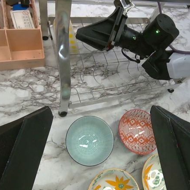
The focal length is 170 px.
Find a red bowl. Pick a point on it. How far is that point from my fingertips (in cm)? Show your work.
Where the fingertips would meet: at (101, 109), depth ≈ 14.9 cm
Red bowl: at (138, 131), depth ≈ 48.7 cm
Ahead = object depth - fingertip depth = 48.7 - 14.9 = 33.8 cm
Right of the fingertips ≈ 9.0 cm
Down from the fingertips ≈ 10.6 cm
Distance = sqrt(ahead^2 + right^2 + down^2) = sqrt(33.8^2 + 9.0^2 + 10.6^2) = 36.5 cm
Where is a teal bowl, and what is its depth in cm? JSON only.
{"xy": [89, 140], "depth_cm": 43.5}
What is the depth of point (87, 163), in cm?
37.6
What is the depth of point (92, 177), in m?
0.410
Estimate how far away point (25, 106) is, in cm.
43.6
